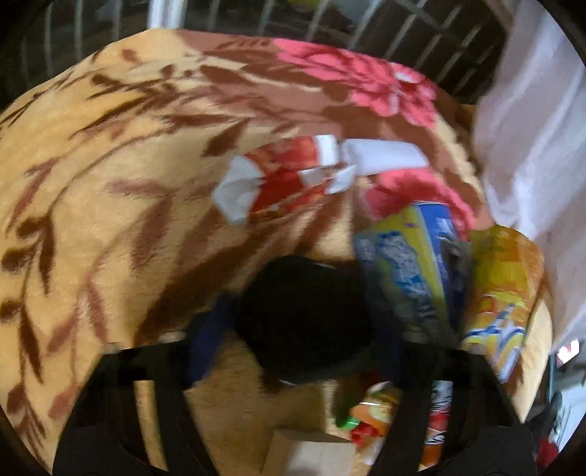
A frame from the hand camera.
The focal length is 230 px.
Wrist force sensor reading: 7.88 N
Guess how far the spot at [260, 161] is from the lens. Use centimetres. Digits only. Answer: 11.5
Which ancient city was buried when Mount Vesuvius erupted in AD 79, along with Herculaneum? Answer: Pompeii
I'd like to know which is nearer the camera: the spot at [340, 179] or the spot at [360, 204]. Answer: spot at [340, 179]
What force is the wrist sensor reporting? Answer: The wrist sensor is reporting a force of 7.88 N.
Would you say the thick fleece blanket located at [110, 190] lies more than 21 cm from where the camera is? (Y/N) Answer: N
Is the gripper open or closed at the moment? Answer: It looks open
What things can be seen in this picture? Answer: There are several colourful shiny packets, a red and white wrapper, a leaf-patterned cloth with pink flowers, some white material at the right, and dark gripper parts.
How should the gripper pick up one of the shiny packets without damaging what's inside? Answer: Grip it gently by an edge
